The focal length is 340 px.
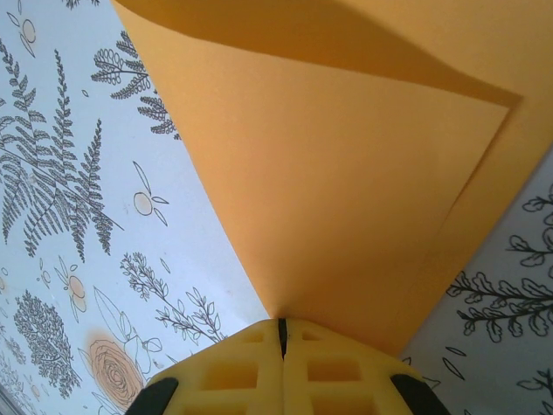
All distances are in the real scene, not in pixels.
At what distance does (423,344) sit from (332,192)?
40 mm

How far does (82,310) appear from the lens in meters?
0.151

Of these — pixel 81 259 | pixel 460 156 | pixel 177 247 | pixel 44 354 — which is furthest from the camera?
pixel 44 354

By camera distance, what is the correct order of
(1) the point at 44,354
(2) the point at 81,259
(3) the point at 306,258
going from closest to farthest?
(3) the point at 306,258 < (2) the point at 81,259 < (1) the point at 44,354

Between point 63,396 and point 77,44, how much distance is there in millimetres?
184

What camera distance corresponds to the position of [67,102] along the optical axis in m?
0.117

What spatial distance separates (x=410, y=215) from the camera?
6.7 cm

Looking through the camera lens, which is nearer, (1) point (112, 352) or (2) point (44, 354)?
(1) point (112, 352)

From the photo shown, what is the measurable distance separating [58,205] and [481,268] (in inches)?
5.83

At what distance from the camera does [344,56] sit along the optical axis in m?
0.065

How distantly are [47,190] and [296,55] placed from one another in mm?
123

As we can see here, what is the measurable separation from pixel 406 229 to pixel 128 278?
0.333 feet

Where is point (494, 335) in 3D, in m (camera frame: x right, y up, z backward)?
(0.044, -0.026, -0.067)

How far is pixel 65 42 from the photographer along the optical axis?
109 millimetres

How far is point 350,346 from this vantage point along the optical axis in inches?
2.89

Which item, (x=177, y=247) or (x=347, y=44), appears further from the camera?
(x=177, y=247)

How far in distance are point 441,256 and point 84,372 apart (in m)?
0.176

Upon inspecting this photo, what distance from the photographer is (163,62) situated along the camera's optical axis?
8.8 cm

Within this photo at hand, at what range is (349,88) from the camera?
0.214 ft

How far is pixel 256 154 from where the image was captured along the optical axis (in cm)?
7.9

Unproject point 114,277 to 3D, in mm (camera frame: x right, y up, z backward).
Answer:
(-62, -27, -131)

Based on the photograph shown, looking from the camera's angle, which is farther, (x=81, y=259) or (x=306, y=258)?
(x=81, y=259)

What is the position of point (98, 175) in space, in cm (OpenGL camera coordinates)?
(-6.2, 1.1, -11.9)
